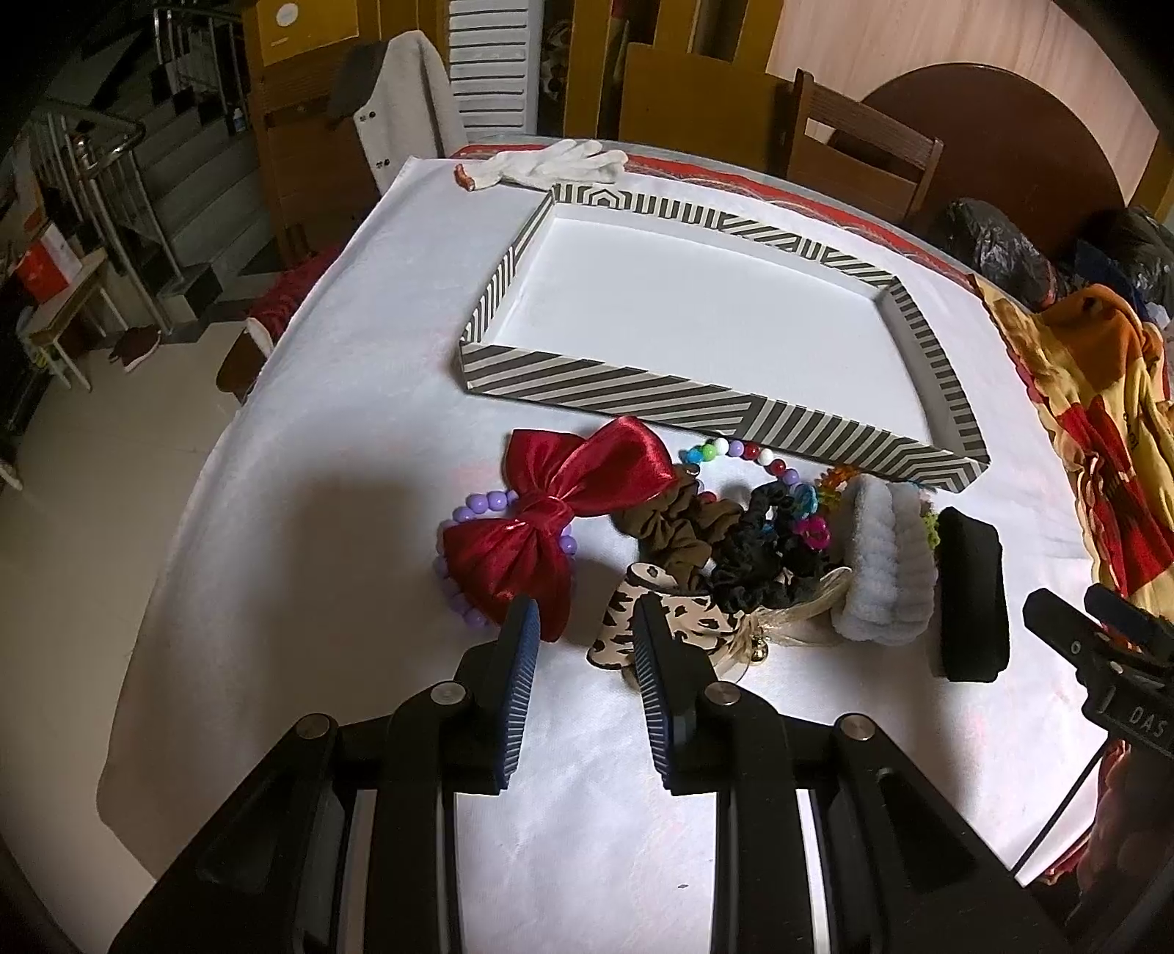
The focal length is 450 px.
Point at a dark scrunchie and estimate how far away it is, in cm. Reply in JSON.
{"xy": [760, 548], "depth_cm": 19.2}
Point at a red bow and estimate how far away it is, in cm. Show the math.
Position in the image: (560, 475)
Edge pixels: (480, 610), (621, 417)
Span in the image = √((621 − 480)² + (610 − 417)²) = 239 px
Physical span ≈ 10.5 cm
Distance from the camera = focal length × physical span / span in the image = 450 × 10.5 / 239 = 19.8 cm
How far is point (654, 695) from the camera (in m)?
0.085
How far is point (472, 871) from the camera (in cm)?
13.7
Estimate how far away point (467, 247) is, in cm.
31.7
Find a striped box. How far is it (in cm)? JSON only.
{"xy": [495, 369], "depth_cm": 21.9}
